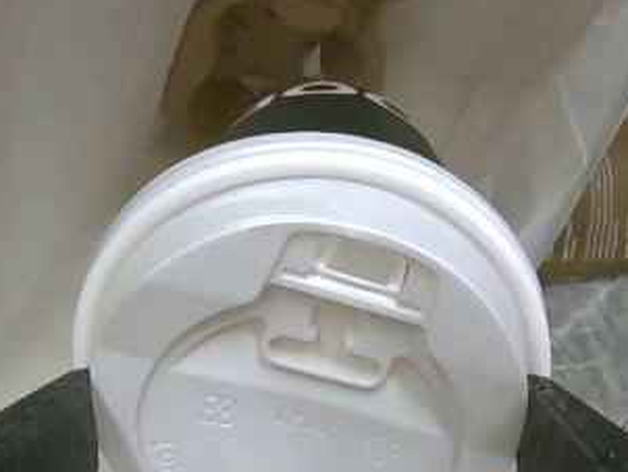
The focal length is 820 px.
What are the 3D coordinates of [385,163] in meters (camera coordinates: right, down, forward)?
(0.012, -0.012, 0.132)

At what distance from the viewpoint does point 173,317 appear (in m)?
0.14

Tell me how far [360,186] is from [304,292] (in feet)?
0.06

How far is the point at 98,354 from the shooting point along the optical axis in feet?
0.46

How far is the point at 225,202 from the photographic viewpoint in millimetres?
131

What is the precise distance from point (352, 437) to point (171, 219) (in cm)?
5.1

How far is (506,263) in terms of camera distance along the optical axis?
0.448 feet

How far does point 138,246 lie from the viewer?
0.446ft

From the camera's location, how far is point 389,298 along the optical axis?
13.2 centimetres

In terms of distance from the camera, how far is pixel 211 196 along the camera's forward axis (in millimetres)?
133

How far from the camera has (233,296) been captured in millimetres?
132

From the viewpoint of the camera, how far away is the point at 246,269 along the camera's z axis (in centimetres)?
13.0

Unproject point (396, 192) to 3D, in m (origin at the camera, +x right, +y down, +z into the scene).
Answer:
(0.013, -0.007, 0.132)

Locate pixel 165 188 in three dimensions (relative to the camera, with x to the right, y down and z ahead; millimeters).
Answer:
(-24, -8, 136)
